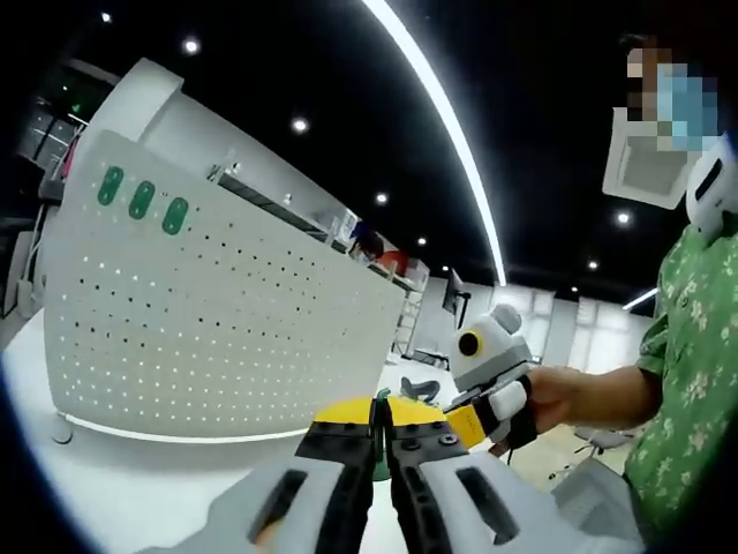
Prompt: Which of the point at (211,142) and the point at (210,216) is the camera farther from?
A: the point at (211,142)
B: the point at (210,216)
Response: A: the point at (211,142)

Prompt: Distance of the white perforated mounting plate @ (231,335) from the lens?
A: 13.4 cm
B: 29.2 cm
C: 138.5 cm
D: 63.6 cm
Response: B: 29.2 cm

Prompt: Which is farther away in this picture, the point at (333,217) or the point at (269,262)?
A: the point at (269,262)
B: the point at (333,217)
Response: B: the point at (333,217)

Prompt: What's the camera depth reading for the point at (204,433)?
A: 13.5 cm
B: 25.2 cm
Response: B: 25.2 cm

Prompt: Which of the two, the point at (526,179) or the point at (482,417), is further from the camera?
A: the point at (526,179)
B: the point at (482,417)
Response: A: the point at (526,179)

